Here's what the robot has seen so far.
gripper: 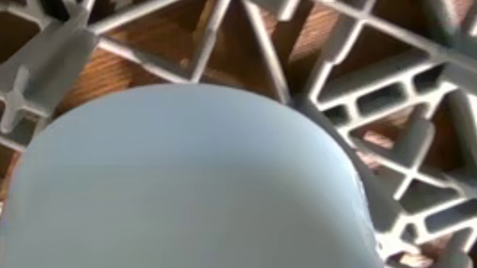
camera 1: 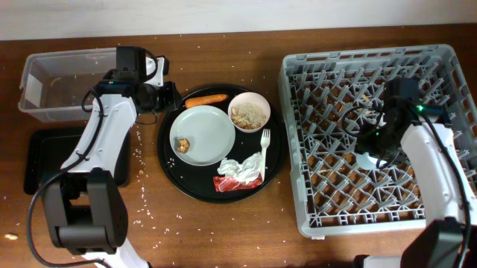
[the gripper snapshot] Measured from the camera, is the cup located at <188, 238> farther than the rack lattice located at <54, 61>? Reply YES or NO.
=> NO
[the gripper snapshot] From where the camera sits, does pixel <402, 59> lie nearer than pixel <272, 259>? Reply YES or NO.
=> NO
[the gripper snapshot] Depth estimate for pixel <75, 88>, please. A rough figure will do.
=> 19 cm
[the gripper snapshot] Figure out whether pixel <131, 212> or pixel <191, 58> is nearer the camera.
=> pixel <131, 212>
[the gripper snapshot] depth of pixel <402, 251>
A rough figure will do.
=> 22 cm
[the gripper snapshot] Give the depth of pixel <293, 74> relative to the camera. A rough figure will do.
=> 20 cm
